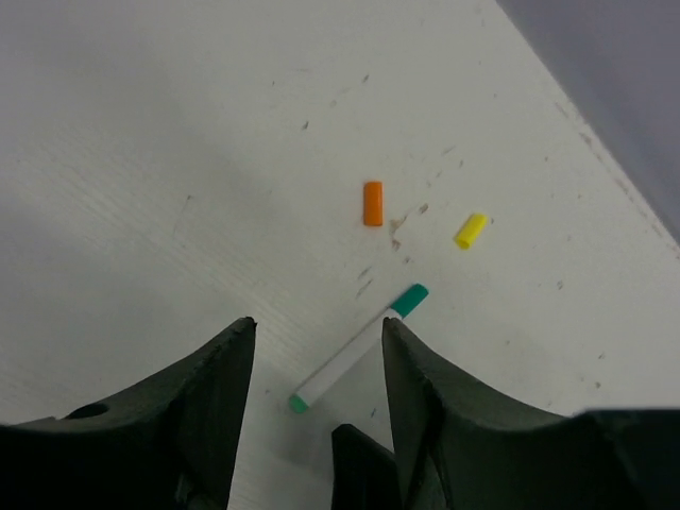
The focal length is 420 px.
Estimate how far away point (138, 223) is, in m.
0.225
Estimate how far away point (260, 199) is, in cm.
25.7
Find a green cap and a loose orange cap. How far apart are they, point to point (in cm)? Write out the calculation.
Green cap: at (409, 301), depth ≈ 29.8 cm
Loose orange cap: at (372, 203), depth ≈ 28.6 cm
Offset in the image plane ≈ 7.4 cm
Depth offset = 29.8 - 28.6 = 1.2 cm
Total distance = sqrt(offset in the image plane^2 + depth offset^2) = sqrt(7.4^2 + 1.2^2) = 7.5 cm
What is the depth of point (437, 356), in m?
0.108
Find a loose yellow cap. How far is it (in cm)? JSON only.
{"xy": [470, 230], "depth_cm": 32.4}
